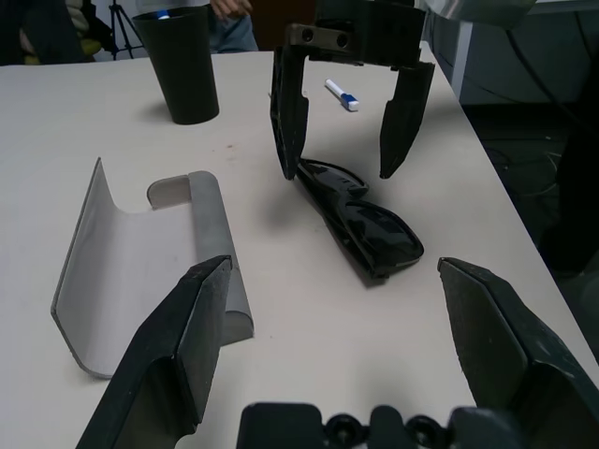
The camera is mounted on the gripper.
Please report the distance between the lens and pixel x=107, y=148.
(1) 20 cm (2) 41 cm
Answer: 2
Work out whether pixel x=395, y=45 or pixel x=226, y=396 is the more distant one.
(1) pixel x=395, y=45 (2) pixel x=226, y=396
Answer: 1
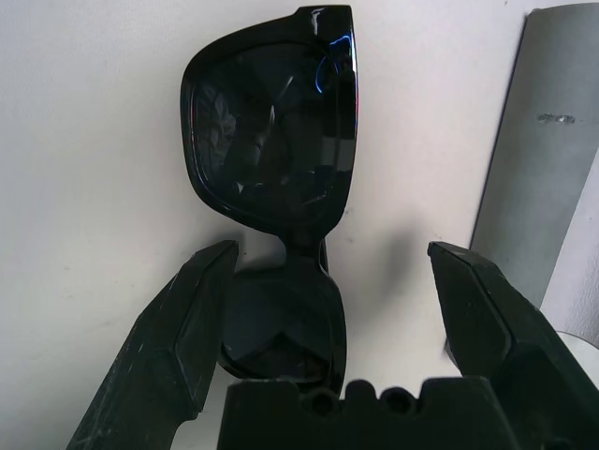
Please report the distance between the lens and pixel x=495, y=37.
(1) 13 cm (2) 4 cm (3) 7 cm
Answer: 1
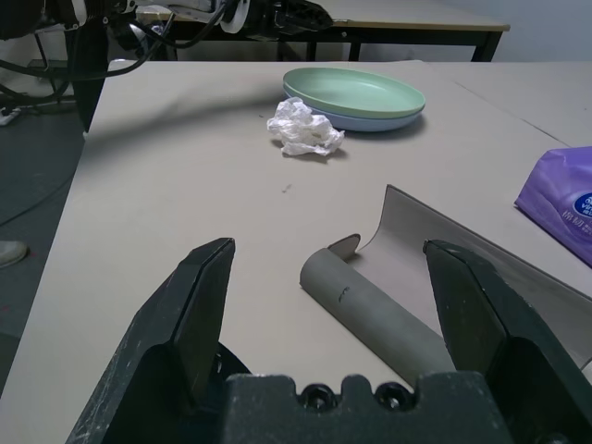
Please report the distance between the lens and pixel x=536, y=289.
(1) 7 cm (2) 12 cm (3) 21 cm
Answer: 3
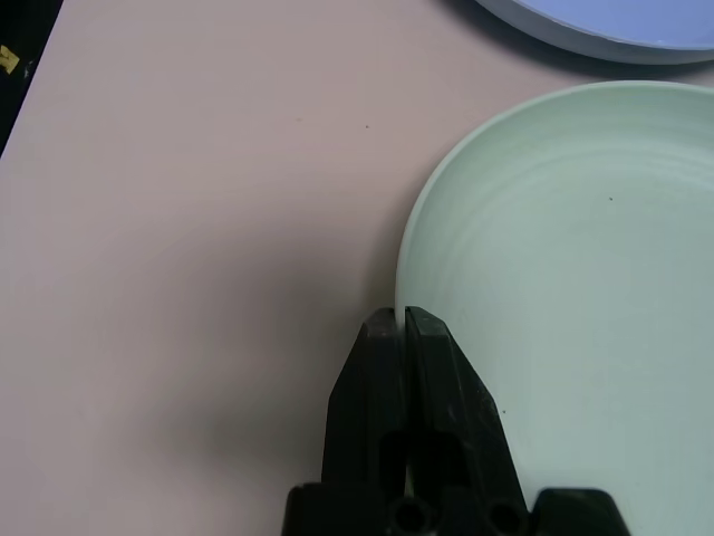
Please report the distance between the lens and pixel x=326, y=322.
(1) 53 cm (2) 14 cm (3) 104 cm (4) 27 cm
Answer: 2
